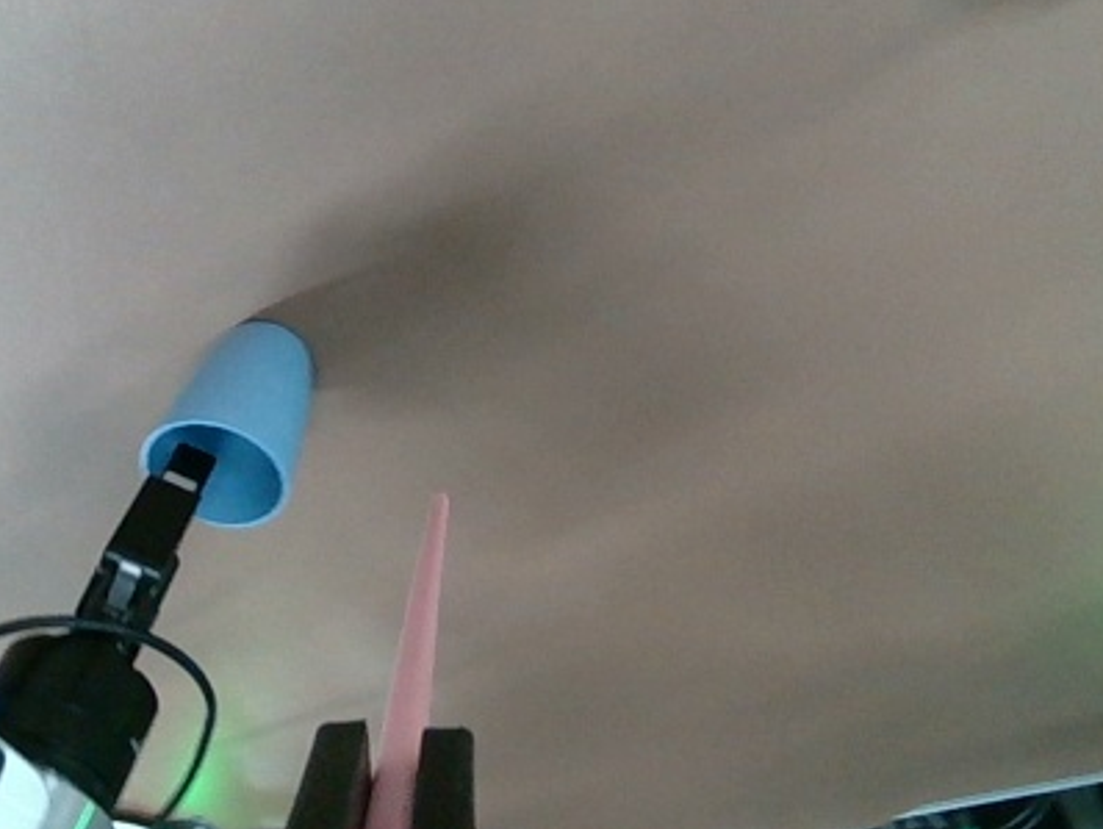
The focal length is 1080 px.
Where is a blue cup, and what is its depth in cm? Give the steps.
Pixel: (242, 408)
Edge pixels: (189, 383), (295, 460)
Size in pixels = sqrt((295 - 189)^2 + (460 - 383)^2) = 131 px
Real size ≈ 7.0 cm
Distance = focal length * real size / size in pixels = 1080 * 7.0 / 131 = 57.7 cm
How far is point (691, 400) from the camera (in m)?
0.618
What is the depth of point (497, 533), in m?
0.711
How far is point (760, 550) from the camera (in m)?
0.687
